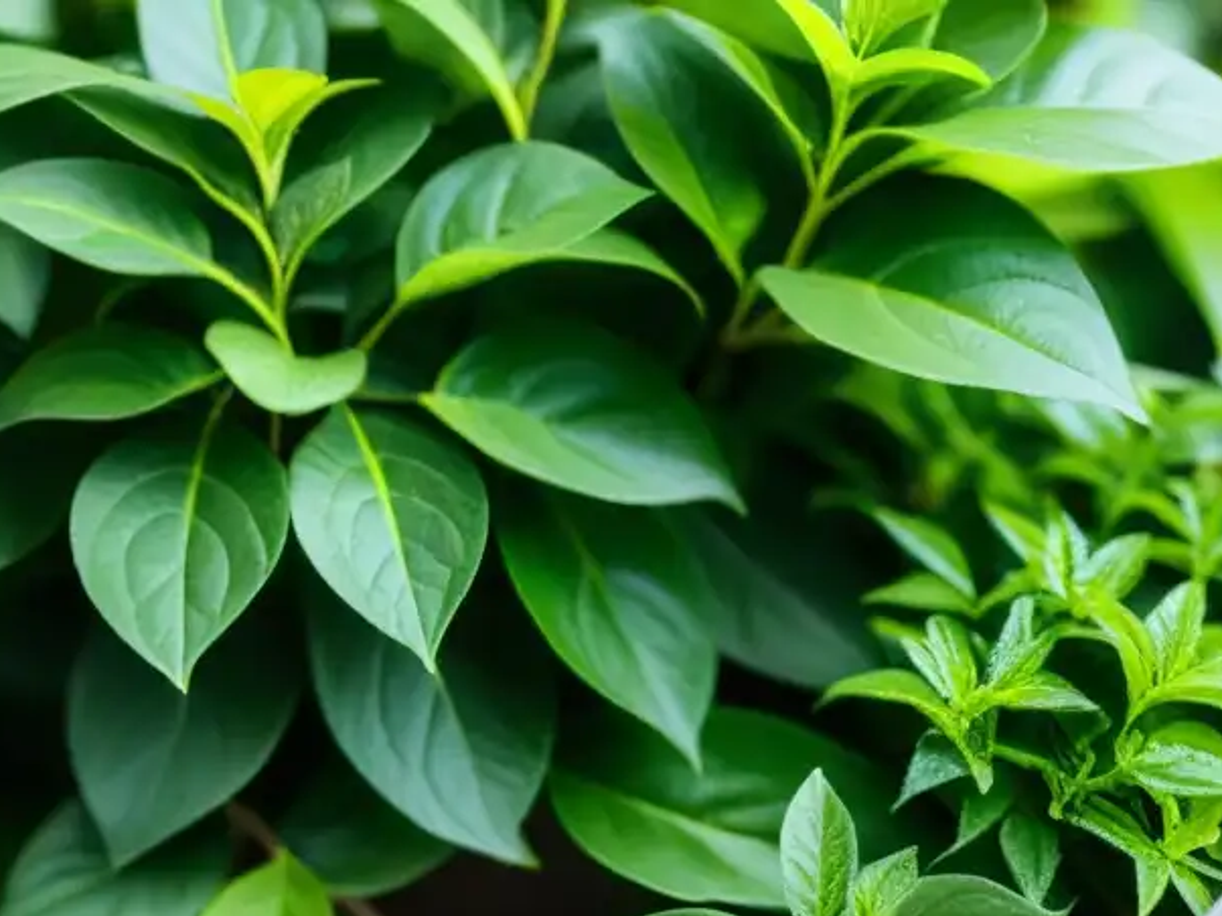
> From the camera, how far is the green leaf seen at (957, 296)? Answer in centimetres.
around 45.1 cm
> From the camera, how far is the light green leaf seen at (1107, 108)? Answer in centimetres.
around 45.4 cm
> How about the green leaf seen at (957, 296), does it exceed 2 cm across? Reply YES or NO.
YES
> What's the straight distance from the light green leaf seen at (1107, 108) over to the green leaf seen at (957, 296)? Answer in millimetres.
around 40 mm
